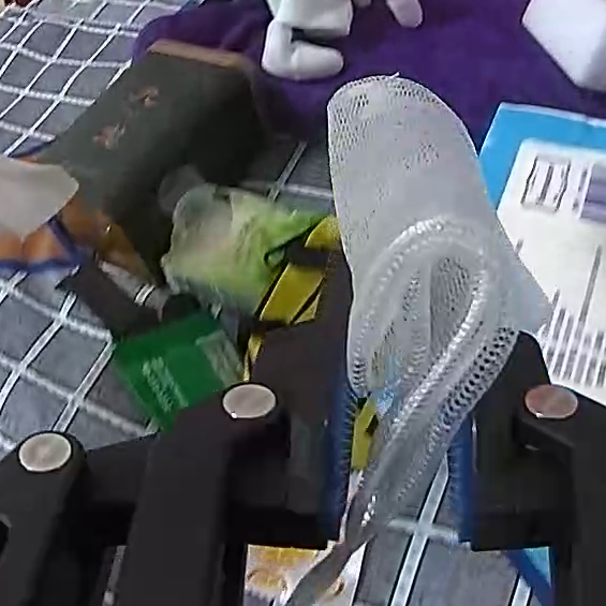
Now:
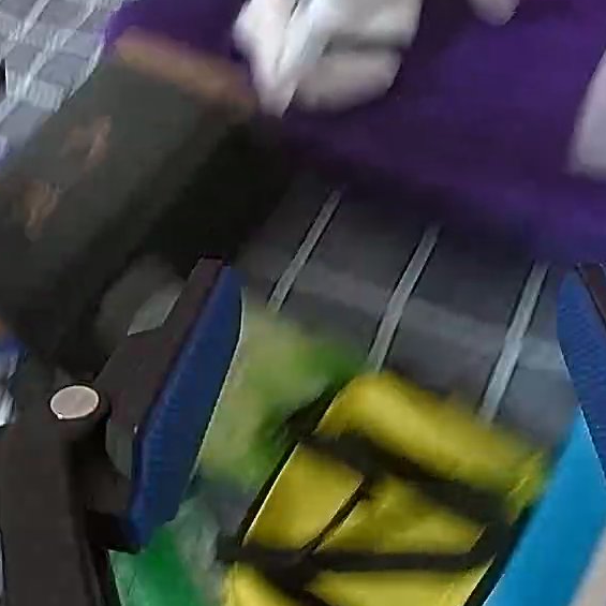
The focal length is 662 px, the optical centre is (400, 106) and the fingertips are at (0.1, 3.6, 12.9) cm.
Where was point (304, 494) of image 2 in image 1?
[294, 289]
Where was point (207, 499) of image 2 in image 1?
[229, 314]
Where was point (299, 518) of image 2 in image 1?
[290, 307]
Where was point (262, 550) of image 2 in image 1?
[267, 325]
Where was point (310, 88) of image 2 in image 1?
[288, 62]
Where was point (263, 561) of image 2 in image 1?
[267, 331]
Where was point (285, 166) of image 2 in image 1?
[269, 122]
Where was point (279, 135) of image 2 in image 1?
[269, 92]
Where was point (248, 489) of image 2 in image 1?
[256, 300]
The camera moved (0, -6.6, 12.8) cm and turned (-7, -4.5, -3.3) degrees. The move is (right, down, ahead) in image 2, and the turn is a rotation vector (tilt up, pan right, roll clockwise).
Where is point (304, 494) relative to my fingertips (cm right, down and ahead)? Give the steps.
In image 1: (294, 289)
Lens distortion: too large to triangulate
Estimated depth ≈ 15.9 cm
Right of the camera ≈ -2.7 cm
Down from the camera ≈ 10.8 cm
Offset = (right, down, depth) - fingertips = (-2.7, 10.8, 15.9) - (0.1, 3.6, 12.9) = (-2.8, 7.2, 3.0) cm
If I closed now, would that point be between the fingertips? no
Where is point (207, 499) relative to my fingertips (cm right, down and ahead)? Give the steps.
In image 1: (229, 314)
Lens distortion: too large to triangulate
Estimated depth ≈ 18.5 cm
Right of the camera ≈ -6.4 cm
Down from the camera ≈ 13.1 cm
Offset = (right, down, depth) - fingertips = (-6.4, 13.1, 18.5) - (0.1, 3.6, 12.9) = (-6.5, 9.5, 5.6) cm
If I closed now, would that point be between the fingertips? no
